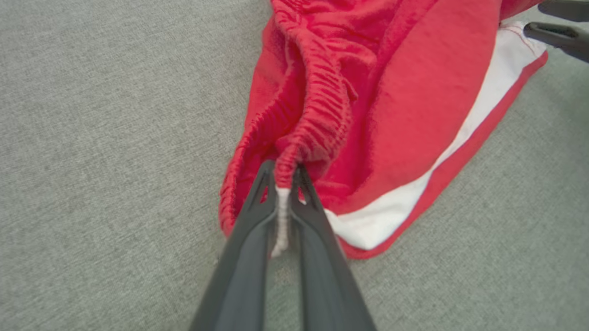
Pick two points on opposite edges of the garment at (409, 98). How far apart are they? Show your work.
Real size ≈ 15.8 cm
Endpoints: (255, 70), (501, 116)
Size in the image = √((501 - 255)² + (116 - 70)²) = 250 px
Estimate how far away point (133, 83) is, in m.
0.155
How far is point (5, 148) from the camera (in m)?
0.129
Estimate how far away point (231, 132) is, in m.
0.147
